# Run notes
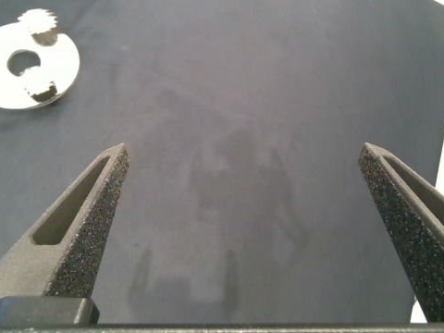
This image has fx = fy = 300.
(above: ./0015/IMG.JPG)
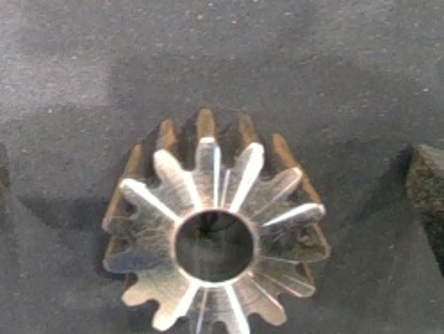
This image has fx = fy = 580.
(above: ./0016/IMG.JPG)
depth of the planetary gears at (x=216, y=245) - 0.12m
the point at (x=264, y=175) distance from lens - 0.11m
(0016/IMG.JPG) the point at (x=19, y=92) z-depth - 0.12m
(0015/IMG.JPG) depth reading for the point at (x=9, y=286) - 0.06m
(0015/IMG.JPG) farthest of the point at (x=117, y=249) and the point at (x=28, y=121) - The point at (x=28, y=121)
